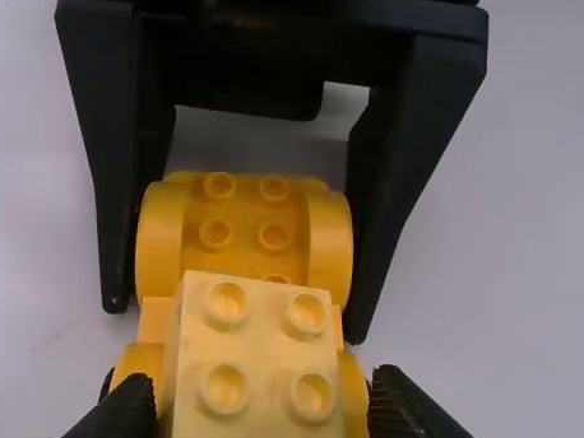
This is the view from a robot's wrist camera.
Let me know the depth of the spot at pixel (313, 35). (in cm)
12

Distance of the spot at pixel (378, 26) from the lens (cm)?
12

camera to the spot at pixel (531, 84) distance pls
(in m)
0.22

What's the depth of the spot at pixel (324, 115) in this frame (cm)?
20

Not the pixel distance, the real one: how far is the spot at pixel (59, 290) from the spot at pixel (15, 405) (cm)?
3

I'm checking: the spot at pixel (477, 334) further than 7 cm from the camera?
yes

